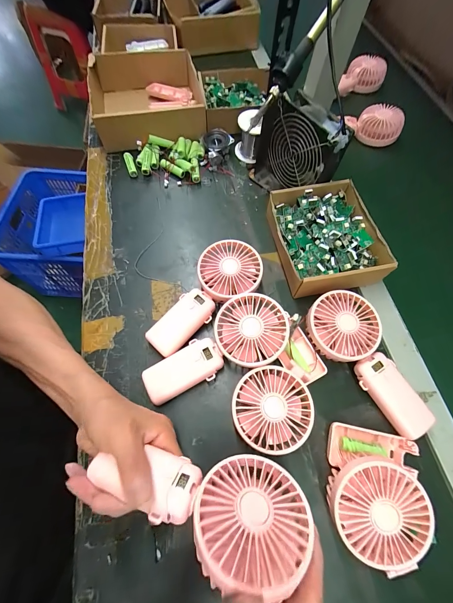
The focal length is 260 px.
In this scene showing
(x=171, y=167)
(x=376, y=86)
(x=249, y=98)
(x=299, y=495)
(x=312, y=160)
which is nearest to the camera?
(x=299, y=495)

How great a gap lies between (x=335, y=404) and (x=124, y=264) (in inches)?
14.05

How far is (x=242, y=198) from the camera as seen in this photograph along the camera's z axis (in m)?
0.464

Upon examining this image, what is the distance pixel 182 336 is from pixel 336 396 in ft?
0.702

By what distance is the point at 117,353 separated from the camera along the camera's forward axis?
35.2 centimetres

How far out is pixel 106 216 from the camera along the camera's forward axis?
44.1 cm

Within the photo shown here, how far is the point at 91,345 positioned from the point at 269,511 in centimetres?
27.8

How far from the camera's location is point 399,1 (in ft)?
2.803

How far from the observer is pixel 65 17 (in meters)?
1.102

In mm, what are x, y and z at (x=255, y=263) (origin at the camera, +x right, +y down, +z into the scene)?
(39, -52, 359)

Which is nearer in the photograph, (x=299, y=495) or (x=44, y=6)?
(x=299, y=495)

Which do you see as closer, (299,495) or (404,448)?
(299,495)

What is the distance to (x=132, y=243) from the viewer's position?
1.379 feet

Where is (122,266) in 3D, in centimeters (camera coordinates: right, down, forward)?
(-15.9, -5.6, 40.5)

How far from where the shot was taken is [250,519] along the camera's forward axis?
20.1cm

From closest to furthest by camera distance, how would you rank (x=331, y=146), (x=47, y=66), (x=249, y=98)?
(x=331, y=146) → (x=249, y=98) → (x=47, y=66)

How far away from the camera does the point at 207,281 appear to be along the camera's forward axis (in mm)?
354

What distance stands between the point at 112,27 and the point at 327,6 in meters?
0.585

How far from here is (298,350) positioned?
1.142ft

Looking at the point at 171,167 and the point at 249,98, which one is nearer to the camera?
the point at 171,167

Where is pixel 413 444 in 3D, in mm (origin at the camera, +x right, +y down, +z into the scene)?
(209, 159, 301)

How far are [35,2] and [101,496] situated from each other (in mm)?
1900

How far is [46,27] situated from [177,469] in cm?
191.8
